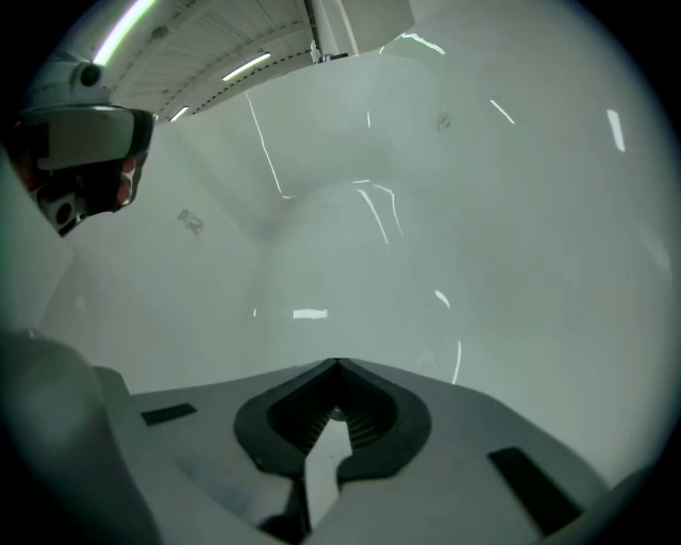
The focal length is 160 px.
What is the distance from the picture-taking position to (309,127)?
45.2 cm

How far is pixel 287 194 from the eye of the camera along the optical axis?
20.81 inches

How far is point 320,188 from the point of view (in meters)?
0.543

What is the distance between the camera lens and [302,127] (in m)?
0.450

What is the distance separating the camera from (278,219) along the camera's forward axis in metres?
0.505
